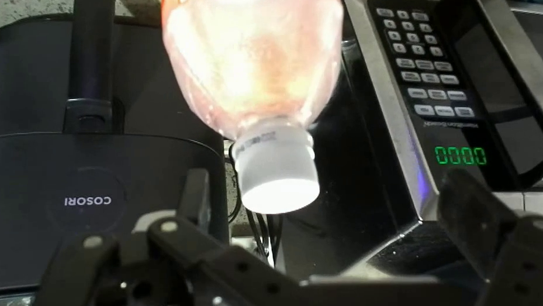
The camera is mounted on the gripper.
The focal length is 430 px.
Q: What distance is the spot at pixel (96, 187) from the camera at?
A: 350 millimeters.
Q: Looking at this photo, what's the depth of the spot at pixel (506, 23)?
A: 387 millimeters.
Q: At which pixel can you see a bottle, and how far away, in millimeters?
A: (252, 55), 171 millimeters
